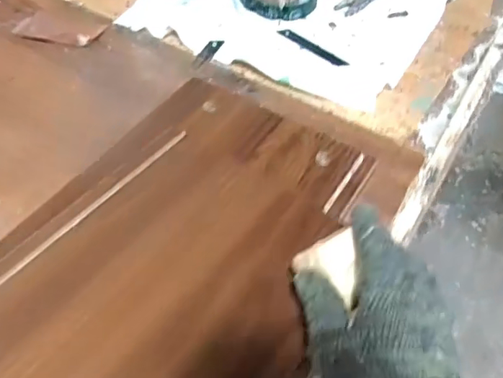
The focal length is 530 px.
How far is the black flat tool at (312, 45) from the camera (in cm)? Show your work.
Edge pixels: (280, 30), (344, 65)
Real span across the line of sight ~ 8.8 cm
Apparent span = sqrt((344 - 280)**2 + (65 - 30)**2) = 73 px
Distance from the camera = focal length * real span / apparent span = 530 * 8.8 / 73 = 63.9 cm
